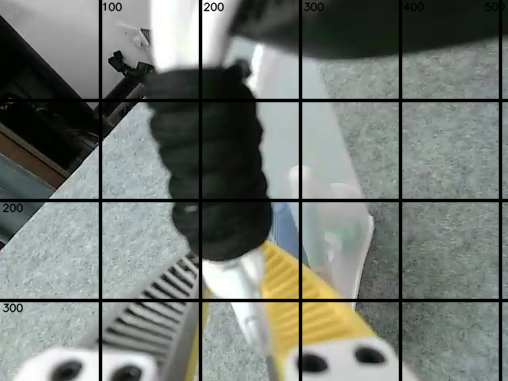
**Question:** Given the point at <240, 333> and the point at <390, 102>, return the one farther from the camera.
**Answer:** The point at <390, 102>, by depth.

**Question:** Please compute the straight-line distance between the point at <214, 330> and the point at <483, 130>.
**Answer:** approx 29 centimetres

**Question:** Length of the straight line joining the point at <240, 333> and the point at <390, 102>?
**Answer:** 26 centimetres

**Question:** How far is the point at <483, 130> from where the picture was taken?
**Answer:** It's about 31 centimetres away.

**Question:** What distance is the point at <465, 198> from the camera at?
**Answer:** It's about 29 centimetres away.

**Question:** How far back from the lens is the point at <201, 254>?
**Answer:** The point at <201, 254> sits about 9 centimetres away.

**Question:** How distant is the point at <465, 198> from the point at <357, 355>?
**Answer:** I get 26 centimetres.

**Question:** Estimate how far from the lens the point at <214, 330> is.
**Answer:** It's 30 centimetres away.

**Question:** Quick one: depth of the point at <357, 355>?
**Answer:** Somewhere near 8 centimetres.

